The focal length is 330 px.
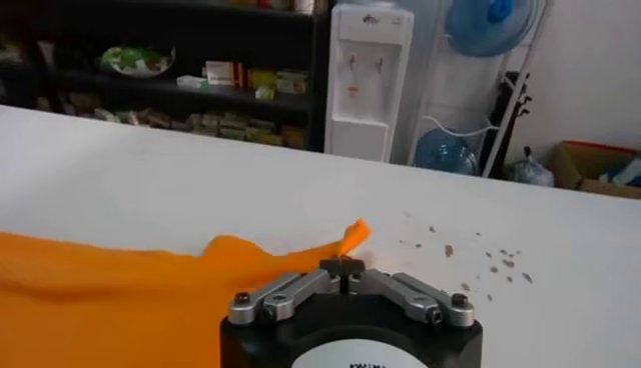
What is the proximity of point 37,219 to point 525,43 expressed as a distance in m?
1.460

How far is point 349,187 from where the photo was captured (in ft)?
1.308

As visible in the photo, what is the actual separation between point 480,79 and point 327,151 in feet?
2.706

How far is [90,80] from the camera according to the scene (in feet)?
5.334

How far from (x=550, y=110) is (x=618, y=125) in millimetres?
323

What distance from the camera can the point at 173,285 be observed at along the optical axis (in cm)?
26.5

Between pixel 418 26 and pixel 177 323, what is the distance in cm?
155.4

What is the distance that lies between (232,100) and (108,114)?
865 millimetres

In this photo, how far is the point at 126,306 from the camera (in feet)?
0.823

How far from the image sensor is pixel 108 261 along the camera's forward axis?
28.4 cm

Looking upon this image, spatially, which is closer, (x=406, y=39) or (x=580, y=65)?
(x=406, y=39)

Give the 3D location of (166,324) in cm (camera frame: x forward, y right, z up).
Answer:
(24.1, -11.7, -10.3)

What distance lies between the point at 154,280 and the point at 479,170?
1518 mm

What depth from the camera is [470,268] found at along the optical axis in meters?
0.301

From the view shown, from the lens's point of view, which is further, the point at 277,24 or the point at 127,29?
the point at 127,29

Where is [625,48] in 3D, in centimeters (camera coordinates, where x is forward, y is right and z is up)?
(139.0, 128.2, 58.3)

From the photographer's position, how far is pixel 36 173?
0.390m

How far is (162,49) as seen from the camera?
1756mm

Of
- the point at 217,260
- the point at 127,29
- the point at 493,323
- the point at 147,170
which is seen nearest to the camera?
the point at 493,323

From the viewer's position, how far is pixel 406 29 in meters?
1.168

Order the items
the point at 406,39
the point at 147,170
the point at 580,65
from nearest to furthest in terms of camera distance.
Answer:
the point at 147,170 → the point at 406,39 → the point at 580,65

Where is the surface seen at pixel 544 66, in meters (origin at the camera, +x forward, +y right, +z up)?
(1.485, 1.004, 0.544)

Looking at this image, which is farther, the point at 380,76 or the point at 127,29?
the point at 127,29
